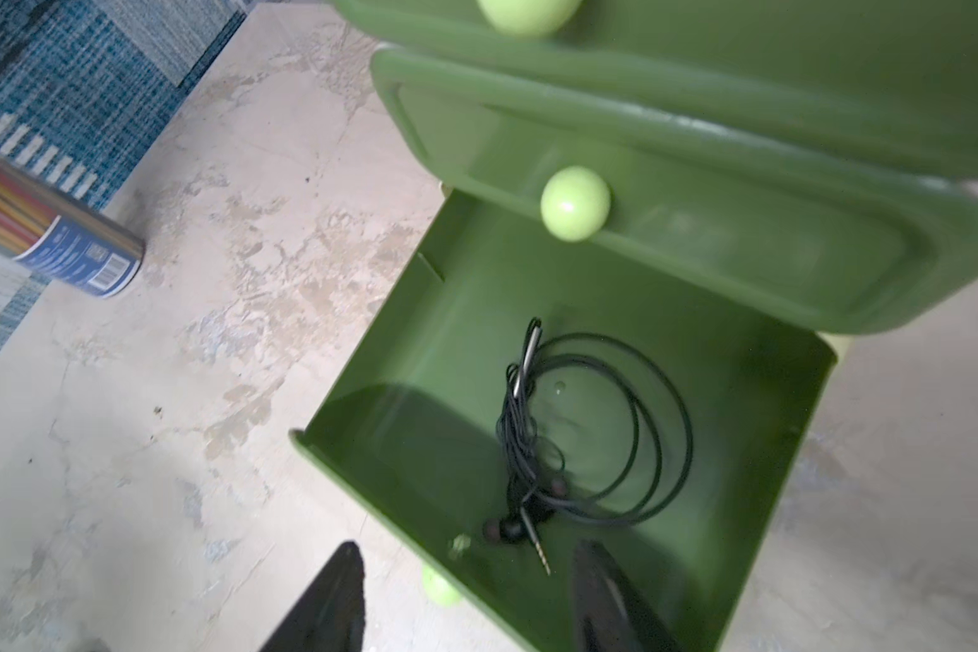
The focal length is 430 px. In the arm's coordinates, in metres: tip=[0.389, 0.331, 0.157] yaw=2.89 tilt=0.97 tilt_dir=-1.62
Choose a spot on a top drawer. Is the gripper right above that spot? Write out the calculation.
Top drawer: at (907, 60)
Spot straight below the gripper: (547, 567)
Gap right in the image ≈ 0.088 m
Gap up in the image ≈ 0.073 m
Image right, in the arm's axes = (cos(yaw), sin(yaw)) = (cos(2.89), sin(2.89)) = (-0.969, 0.249)
Image up, in the arm's axes = (-sin(yaw), cos(yaw)) = (-0.249, -0.969)
Move = gap right × image right + gap up × image up = 0.088 × (-0.969, 0.249) + 0.073 × (-0.249, -0.969) = (-0.103, -0.049) m
Target = tip + move = (0.389, 0.331) + (-0.103, -0.049) = (0.286, 0.282) m
Length of the move = √((-0.103)² + (-0.049)²) = 0.114 m
Lined up (within 0.02 m)? 0.114 ≥ 0.02, so no
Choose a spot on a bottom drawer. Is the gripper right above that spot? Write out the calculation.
Bottom drawer: at (398, 434)
Spot straight below the gripper: (547, 567)
Gap right in the image ≈ -0.085 m
Gap up in the image ≈ 0.066 m
Image right, in the arm's axes = (cos(yaw), sin(yaw)) = (cos(2.89), sin(2.89)) = (-0.969, 0.249)
Image up, in the arm's axes = (-sin(yaw), cos(yaw)) = (-0.249, -0.969)
Move = gap right × image right + gap up × image up = -0.085 × (-0.969, 0.249) + 0.066 × (-0.249, -0.969) = (0.066, -0.085) m
Target = tip + move = (0.389, 0.331) + (0.066, -0.085) = (0.455, 0.246) m
Length of the move = √(0.066² + (-0.085)²) = 0.108 m
Lined up (within 0.02 m)? 0.108 ≥ 0.02, so no
